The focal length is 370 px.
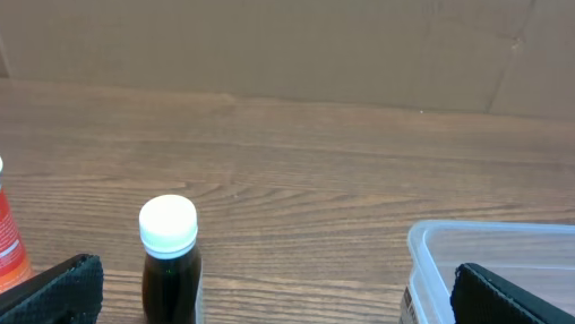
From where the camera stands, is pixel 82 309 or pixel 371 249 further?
pixel 371 249

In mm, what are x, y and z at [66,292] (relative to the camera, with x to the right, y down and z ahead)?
(-48, 29, 80)

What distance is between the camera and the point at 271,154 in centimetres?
46.0

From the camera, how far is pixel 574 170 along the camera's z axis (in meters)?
0.501

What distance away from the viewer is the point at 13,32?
1.772 feet

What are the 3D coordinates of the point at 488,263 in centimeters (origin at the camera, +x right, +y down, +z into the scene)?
(12.7, 6.4, 23.7)

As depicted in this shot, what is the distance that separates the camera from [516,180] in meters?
0.465

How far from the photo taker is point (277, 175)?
16.78 inches

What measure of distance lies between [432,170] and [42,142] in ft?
1.585

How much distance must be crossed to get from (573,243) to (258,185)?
272 mm

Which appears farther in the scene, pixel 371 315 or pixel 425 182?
pixel 425 182

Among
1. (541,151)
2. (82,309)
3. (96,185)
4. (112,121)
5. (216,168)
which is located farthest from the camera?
(541,151)

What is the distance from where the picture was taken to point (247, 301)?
0.925ft

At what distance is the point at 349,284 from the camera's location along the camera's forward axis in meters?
0.306

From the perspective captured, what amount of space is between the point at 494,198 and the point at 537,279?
0.639 ft

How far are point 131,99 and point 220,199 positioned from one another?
0.281 meters

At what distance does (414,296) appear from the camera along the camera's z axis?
0.674 feet

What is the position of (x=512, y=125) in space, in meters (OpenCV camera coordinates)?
(0.368, -0.061, 0.608)

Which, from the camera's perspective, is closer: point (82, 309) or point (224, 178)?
point (82, 309)

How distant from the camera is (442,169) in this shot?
0.471 meters

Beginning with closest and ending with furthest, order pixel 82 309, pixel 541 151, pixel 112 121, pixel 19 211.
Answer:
pixel 82 309 → pixel 19 211 → pixel 112 121 → pixel 541 151

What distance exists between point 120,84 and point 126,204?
0.309m

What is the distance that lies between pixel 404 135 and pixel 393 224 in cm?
20.6
